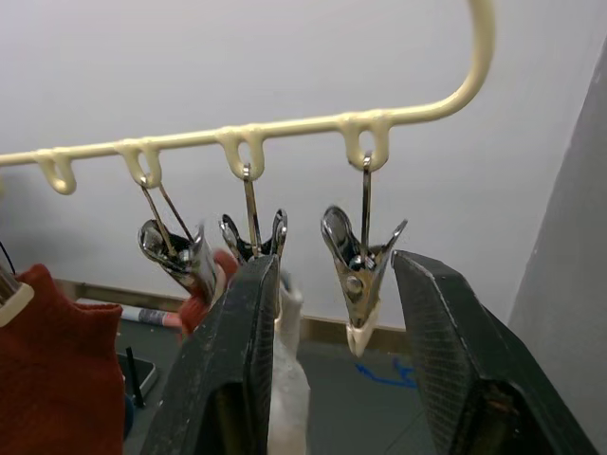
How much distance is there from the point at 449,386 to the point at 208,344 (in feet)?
0.150

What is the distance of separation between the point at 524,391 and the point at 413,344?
3.3cm

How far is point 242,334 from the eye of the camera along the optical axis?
68 mm

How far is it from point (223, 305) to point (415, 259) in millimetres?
50

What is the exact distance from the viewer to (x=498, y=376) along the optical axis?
0.060m

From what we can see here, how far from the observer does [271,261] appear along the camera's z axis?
0.096 m

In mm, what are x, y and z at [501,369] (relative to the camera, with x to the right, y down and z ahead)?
(33, 24, 61)

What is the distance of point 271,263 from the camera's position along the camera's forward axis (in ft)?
0.308

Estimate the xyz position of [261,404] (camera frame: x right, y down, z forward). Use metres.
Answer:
(-0.008, 0.033, 0.067)

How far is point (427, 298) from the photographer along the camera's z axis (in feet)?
0.266

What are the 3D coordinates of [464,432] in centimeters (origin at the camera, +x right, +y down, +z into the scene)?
(2.9, 3.7, 6.6)

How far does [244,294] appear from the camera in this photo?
0.077m

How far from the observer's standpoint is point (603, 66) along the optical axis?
645 millimetres

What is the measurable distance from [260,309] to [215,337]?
1.1 centimetres

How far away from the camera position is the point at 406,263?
0.097 m

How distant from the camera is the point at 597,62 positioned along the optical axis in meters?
0.664
